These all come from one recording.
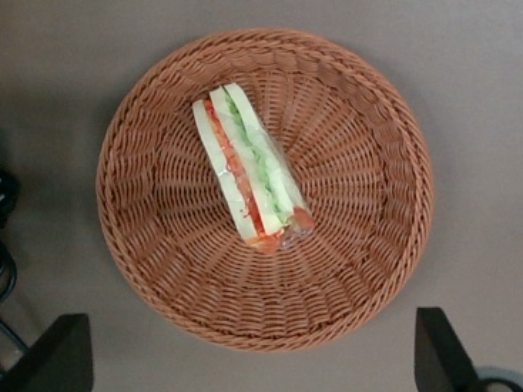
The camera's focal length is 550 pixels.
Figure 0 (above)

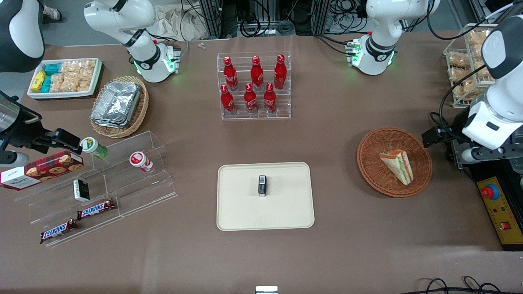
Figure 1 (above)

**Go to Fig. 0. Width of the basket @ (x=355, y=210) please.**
29.1 centimeters

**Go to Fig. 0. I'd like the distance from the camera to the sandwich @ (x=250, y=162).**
43.6 centimeters

